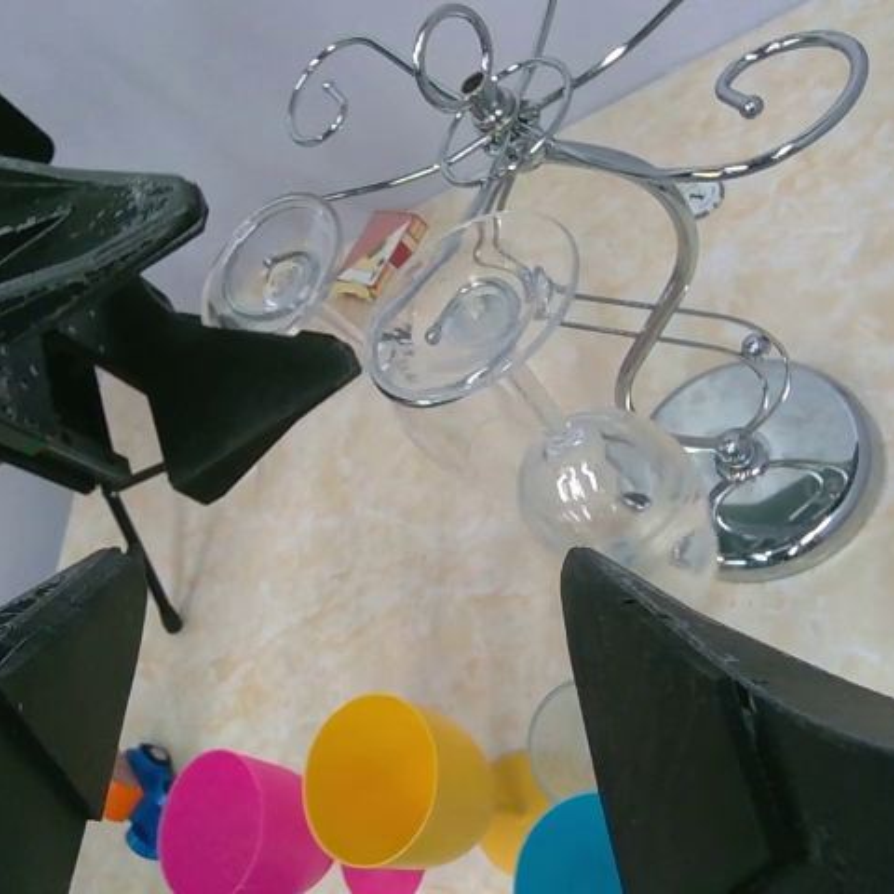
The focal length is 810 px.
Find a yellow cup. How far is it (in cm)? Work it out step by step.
Location: (397, 783)
Opposite edges: (304, 781), (492, 781)
Size in the image = 492 - 304 = 188 px
Physical size ~ 9.8 cm
Depth = focal length * physical size / size in the image = 810 * 9.8 / 188 = 42.2 cm
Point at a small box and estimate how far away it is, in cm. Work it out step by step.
Location: (392, 233)
Opposite edges: (354, 296), (404, 213)
Size in the image = sqrt((404 - 354)**2 + (296 - 213)**2) = 97 px
Physical size ~ 10.0 cm
Depth = focal length * physical size / size in the image = 810 * 10.0 / 97 = 83.5 cm
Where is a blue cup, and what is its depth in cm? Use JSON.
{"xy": [567, 852], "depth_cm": 33.7}
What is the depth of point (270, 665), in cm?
70.0
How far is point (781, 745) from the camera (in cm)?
7.2
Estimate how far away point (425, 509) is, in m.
0.667
